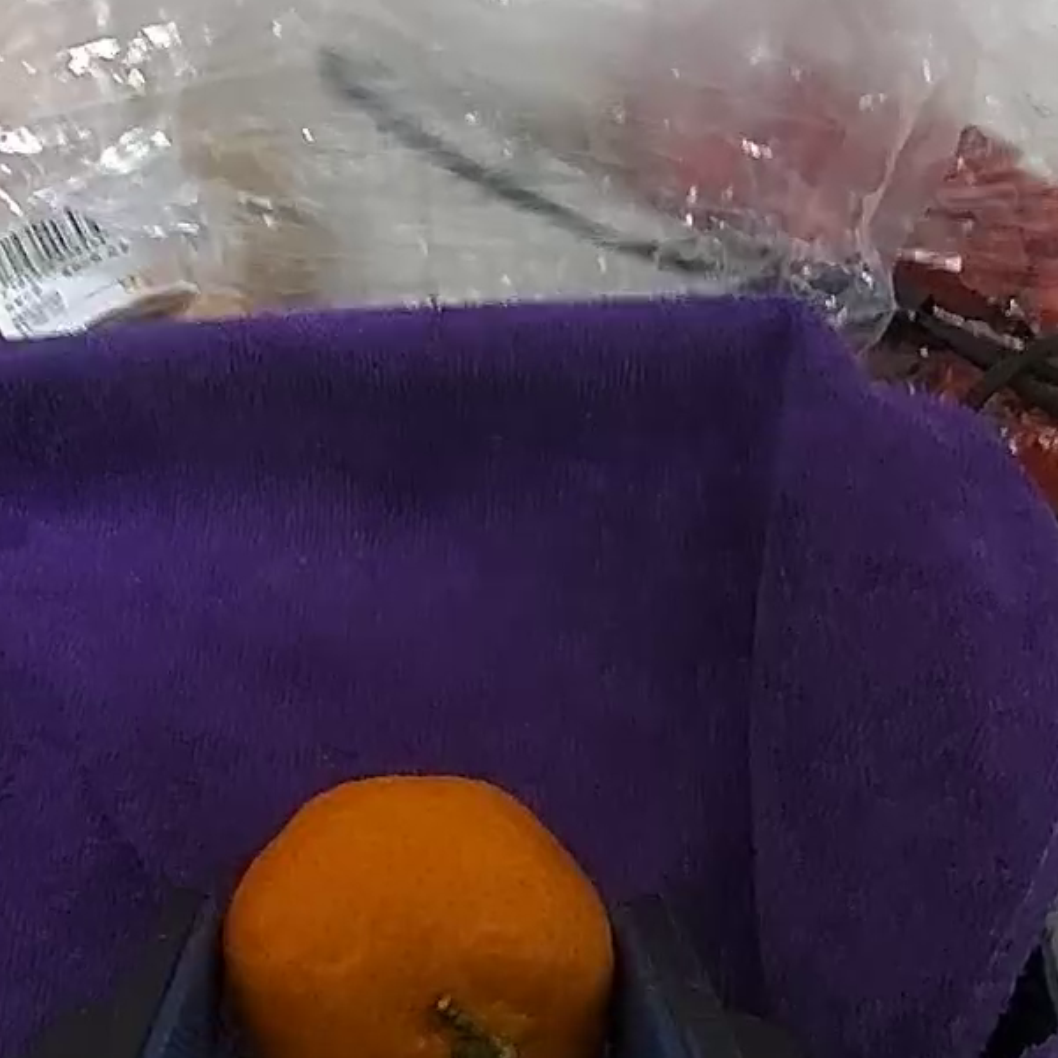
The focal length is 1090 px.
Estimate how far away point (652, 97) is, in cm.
16.0
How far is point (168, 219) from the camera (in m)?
0.187
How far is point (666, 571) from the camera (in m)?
0.168
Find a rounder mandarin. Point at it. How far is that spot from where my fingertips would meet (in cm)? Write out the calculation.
Where the fingertips would meet: at (423, 946), depth: about 12.9 cm
Rounder mandarin: at (418, 991), depth: about 9.1 cm
Forward = object depth - fingertip depth = 9.1 - 12.9 = -3.8 cm
Right of the fingertips: about -0.1 cm
Down from the fingertips: about -0.7 cm
Distance = sqrt(forward^2 + right^2 + down^2) = sqrt((-3.8)^2 + (-0.1)^2 + (-0.7)^2) = 3.9 cm
